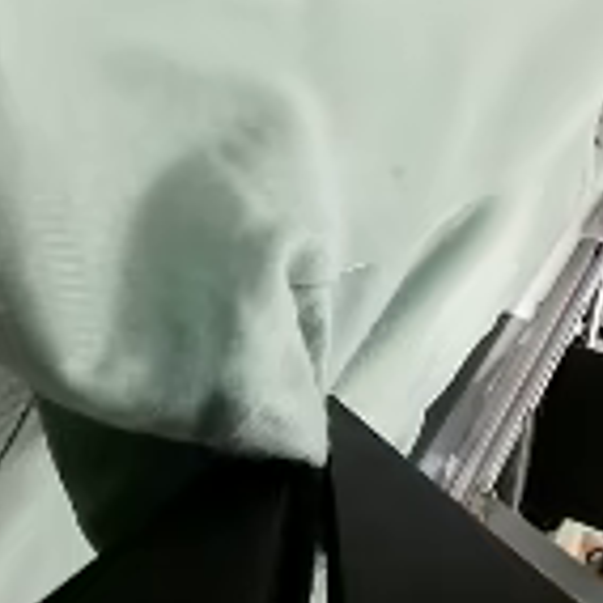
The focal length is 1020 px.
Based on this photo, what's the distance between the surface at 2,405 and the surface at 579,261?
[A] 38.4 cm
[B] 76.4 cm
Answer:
[B]
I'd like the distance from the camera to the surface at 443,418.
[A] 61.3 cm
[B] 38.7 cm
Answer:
[A]
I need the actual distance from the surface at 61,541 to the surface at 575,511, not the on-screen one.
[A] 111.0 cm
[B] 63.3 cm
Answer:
[B]
